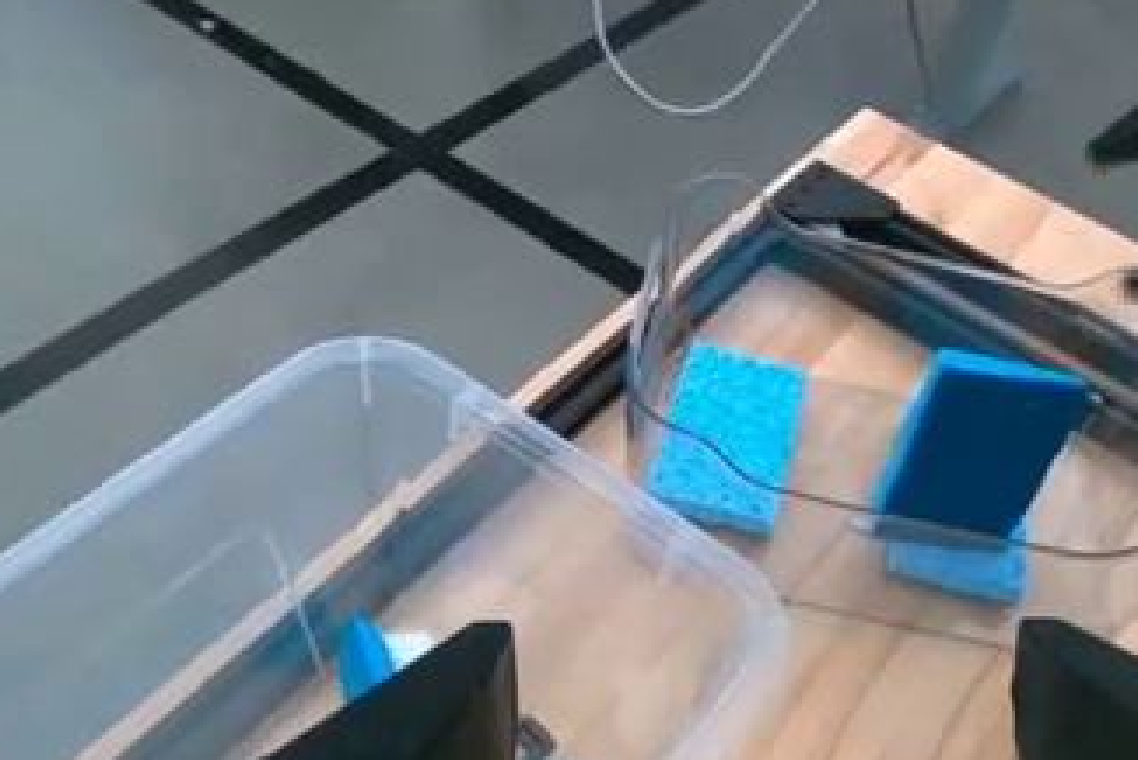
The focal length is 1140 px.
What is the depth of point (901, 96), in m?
2.378
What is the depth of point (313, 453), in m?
0.383
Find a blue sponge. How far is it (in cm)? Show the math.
Pixel: (744, 390)
Endpoints: (678, 425), (789, 457)
Size in the image = sqrt((789 - 678)^2 + (457 - 425)^2) = 116 px
Physical size: about 5.6 cm
Depth = focal length * physical size / size in the image = 1140 * 5.6 / 116 = 55.0 cm
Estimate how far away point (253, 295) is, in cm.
174.2
